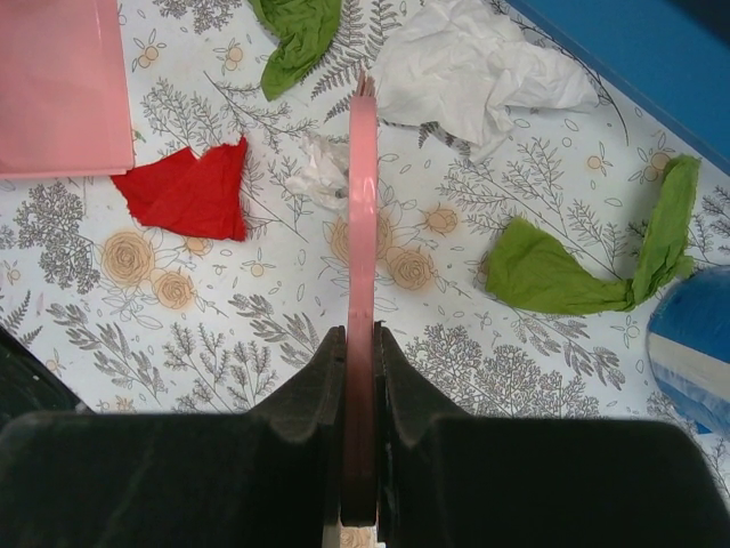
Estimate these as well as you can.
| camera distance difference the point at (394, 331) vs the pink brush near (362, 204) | 162 millimetres |
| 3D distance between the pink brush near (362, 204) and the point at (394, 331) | 175 millimetres |
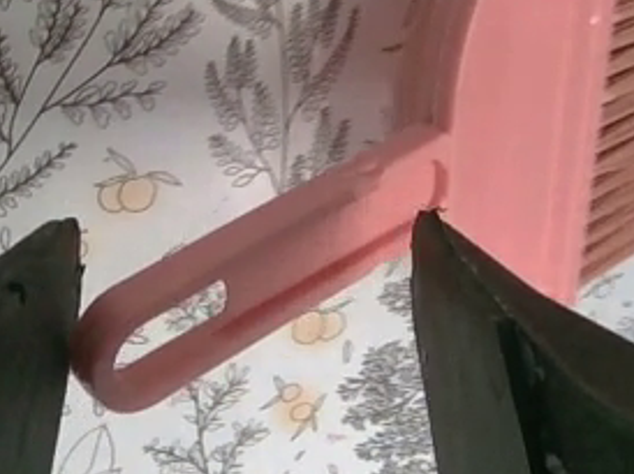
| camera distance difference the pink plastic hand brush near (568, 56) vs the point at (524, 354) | 111 millimetres |
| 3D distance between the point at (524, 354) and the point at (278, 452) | 189 millimetres |
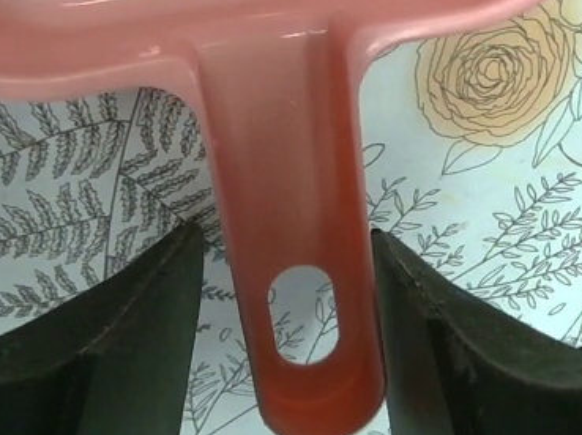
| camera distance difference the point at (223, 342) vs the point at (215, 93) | 57 millimetres |
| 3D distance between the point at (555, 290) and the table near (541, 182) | 40 millimetres |
